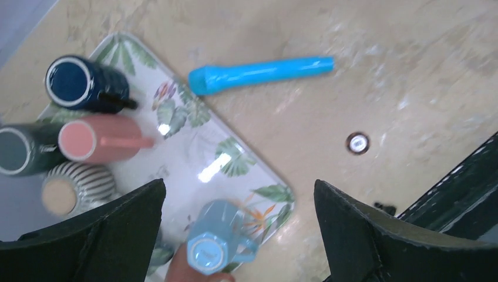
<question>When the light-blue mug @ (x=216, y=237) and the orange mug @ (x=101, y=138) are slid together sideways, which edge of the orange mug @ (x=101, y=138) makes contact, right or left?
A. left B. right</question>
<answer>B.</answer>
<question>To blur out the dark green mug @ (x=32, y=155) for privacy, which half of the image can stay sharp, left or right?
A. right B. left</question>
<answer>A.</answer>
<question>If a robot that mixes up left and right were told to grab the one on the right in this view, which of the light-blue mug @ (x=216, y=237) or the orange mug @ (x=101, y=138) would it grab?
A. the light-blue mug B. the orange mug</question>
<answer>B.</answer>
